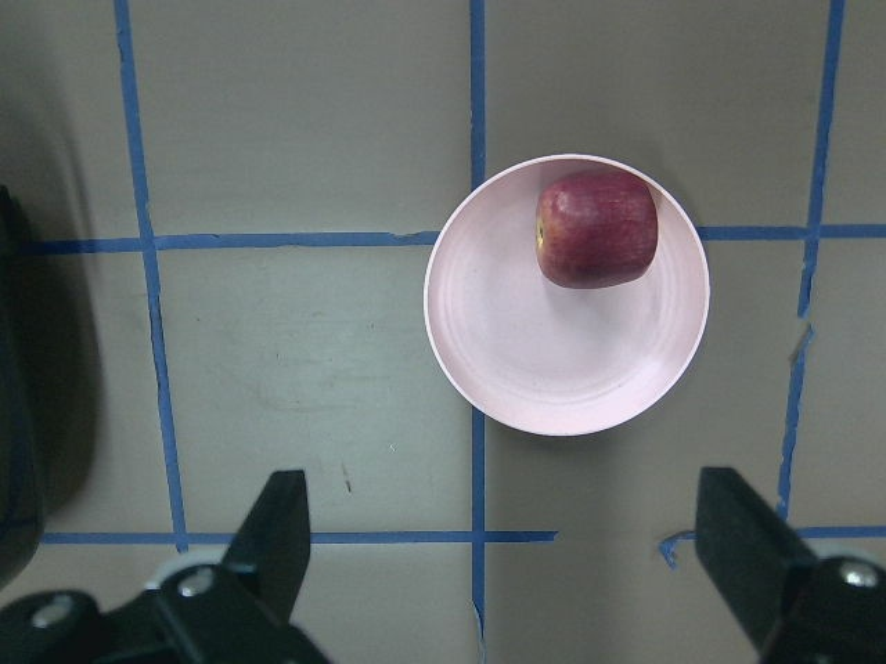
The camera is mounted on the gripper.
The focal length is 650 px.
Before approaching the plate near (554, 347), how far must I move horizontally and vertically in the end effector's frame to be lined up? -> 5.4cm to the right / 3.9cm down
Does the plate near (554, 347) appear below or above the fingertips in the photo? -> Above
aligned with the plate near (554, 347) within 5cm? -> No
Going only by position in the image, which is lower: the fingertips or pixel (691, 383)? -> The fingertips
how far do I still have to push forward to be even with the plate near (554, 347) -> 31.3cm
